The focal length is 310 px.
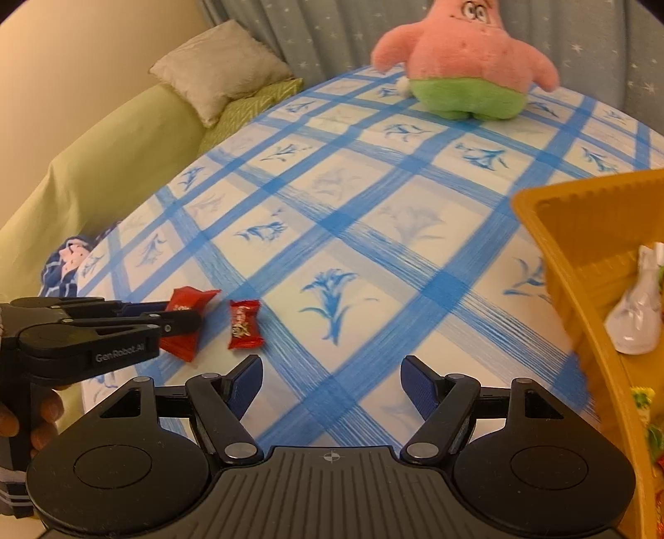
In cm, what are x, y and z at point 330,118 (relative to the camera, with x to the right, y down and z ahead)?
(0.0, -25.4, 42.3)

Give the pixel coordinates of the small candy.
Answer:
(245, 326)

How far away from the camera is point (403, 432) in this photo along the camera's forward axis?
0.533ft

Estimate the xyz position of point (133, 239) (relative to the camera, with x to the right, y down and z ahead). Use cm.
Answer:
(-28.4, -6.8, 38.1)

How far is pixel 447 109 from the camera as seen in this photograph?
1.073 ft

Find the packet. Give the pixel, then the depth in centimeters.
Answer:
(183, 344), 22.3 centimeters

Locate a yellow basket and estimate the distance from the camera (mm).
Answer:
(581, 232), 162 mm

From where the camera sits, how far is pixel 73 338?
0.111m

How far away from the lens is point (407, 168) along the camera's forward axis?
30.2 cm

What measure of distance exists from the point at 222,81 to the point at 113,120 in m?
0.469

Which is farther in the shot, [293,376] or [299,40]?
[299,40]

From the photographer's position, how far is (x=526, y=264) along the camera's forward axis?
202mm

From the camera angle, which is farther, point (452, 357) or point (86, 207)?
point (86, 207)

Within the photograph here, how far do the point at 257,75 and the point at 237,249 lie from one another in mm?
1016

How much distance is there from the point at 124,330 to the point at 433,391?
6.25 inches

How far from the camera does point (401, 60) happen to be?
30.5cm

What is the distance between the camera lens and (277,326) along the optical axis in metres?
0.230

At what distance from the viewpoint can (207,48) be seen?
87.5 centimetres

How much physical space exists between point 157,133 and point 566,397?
4.381ft

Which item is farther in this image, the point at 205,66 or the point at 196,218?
the point at 205,66
